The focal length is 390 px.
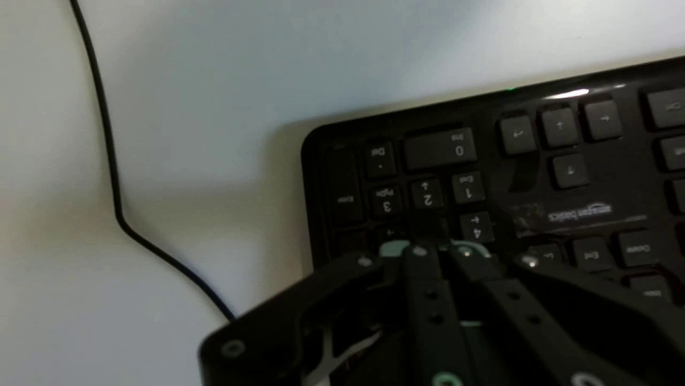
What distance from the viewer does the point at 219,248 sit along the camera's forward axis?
0.213 metres

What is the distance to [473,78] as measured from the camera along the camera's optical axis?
0.203m

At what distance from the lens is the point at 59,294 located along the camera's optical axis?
0.224 metres

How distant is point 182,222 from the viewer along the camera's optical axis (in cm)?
21.7

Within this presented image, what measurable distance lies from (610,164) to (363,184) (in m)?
0.111

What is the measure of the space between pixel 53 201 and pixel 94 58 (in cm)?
8.7

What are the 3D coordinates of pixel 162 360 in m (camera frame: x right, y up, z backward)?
(-0.100, -0.090, -0.214)

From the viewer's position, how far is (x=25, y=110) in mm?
234

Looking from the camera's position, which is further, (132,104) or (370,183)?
(132,104)

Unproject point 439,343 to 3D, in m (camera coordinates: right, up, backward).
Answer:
(0.019, -0.030, -0.079)

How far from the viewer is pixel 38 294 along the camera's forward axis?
226mm

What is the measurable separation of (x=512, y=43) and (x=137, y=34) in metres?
0.208

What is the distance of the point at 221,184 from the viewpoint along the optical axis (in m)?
0.216

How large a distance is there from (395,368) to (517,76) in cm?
17.0

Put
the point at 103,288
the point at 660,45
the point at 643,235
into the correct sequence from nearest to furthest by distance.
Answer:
the point at 643,235, the point at 660,45, the point at 103,288

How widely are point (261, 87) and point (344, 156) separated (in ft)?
0.216

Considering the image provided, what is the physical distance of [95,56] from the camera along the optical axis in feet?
0.755

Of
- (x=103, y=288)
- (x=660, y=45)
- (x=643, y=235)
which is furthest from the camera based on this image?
(x=103, y=288)

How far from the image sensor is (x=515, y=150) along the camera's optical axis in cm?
18.0

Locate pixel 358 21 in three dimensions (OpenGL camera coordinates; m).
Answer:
(0.007, 0.093, -0.212)

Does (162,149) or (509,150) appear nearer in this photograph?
(509,150)

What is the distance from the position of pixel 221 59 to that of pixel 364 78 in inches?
3.21

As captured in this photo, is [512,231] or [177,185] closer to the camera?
[512,231]
